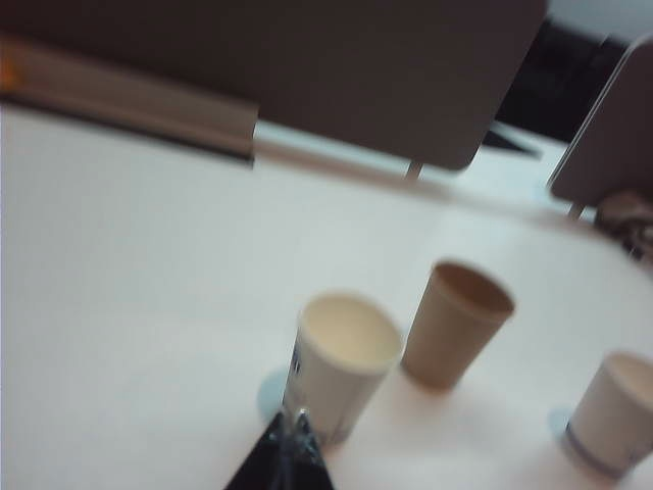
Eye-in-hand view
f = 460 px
Relative to the camera, the surface at [631, 90] sits at a depth of 34 inches.
The distance from the camera to the surface at [445, 142] comes out to 34 inches.
The surface at [304, 103] appears at a camera distance of 30 inches.
